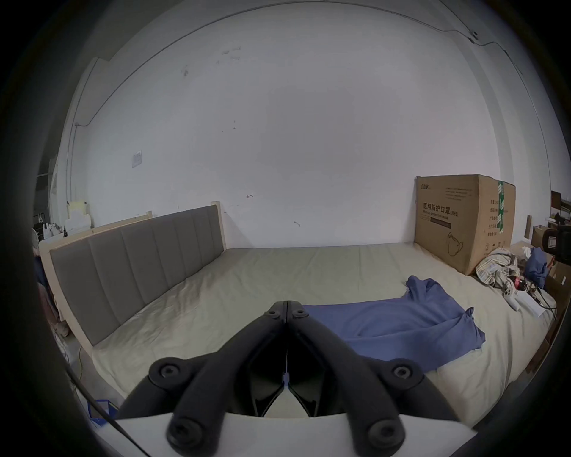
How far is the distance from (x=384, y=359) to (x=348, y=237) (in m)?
0.94

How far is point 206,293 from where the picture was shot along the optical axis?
25.75 inches

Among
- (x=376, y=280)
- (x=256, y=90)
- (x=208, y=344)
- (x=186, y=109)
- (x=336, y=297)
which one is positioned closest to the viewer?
(x=208, y=344)

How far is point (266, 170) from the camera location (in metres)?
1.14

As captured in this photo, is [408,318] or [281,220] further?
[281,220]

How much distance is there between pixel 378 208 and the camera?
3.551 feet

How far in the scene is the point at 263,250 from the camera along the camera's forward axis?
1208mm

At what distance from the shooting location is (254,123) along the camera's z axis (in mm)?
1074

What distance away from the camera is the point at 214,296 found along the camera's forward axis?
0.63 metres

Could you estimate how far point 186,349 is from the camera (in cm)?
34.6

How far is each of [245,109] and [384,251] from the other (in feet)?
4.65

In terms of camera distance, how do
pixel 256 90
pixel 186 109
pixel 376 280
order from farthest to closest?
pixel 186 109
pixel 256 90
pixel 376 280

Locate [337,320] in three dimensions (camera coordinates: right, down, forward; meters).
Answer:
(0.159, 0.283, 0.454)

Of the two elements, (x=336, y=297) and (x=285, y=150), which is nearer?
(x=336, y=297)

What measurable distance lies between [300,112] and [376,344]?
132.1 cm

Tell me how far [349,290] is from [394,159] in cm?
97.9

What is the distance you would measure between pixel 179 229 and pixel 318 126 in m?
1.09

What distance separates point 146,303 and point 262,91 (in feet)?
4.96

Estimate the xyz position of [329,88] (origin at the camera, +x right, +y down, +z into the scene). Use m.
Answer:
(0.317, -1.023, 0.922)

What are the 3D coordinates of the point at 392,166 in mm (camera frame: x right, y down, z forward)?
(756, -443, 995)

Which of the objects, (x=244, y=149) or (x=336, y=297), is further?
(x=244, y=149)

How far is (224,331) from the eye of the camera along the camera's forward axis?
43.9cm

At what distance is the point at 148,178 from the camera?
1316mm
